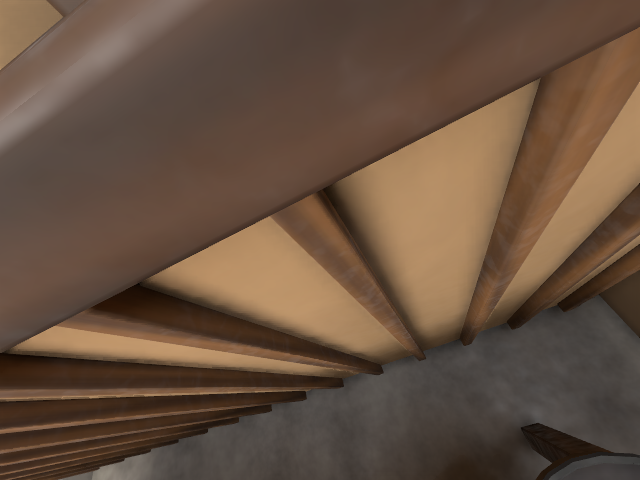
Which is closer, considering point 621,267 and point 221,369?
point 221,369

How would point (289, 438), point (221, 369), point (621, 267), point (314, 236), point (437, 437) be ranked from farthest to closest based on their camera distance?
1. point (289, 438)
2. point (437, 437)
3. point (621, 267)
4. point (221, 369)
5. point (314, 236)

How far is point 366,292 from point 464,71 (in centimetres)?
27.0

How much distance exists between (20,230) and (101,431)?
90.8 cm

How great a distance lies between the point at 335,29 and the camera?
0.064 metres

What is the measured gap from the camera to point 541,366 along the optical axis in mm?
1054

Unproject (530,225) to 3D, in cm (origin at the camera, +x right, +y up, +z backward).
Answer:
(23.2, 1.6, -28.4)

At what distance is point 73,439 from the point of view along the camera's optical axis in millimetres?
622

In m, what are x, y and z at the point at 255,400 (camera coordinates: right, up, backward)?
(-0.238, -0.592, -0.950)

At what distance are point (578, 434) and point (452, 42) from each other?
145.9 cm

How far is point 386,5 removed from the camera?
0.062 m

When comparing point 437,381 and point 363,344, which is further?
point 437,381

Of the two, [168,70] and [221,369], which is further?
[221,369]

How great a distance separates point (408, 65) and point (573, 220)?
1.649ft

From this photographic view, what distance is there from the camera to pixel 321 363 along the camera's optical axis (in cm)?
62.6

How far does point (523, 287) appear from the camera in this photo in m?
0.694

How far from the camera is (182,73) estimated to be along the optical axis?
0.206 ft

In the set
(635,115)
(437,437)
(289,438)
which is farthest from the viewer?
(289,438)

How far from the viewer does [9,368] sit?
0.296 m

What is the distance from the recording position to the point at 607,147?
0.272 metres

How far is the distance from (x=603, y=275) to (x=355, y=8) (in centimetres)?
111.7

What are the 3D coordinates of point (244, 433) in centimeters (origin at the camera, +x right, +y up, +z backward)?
(-40.7, -104.4, -139.1)
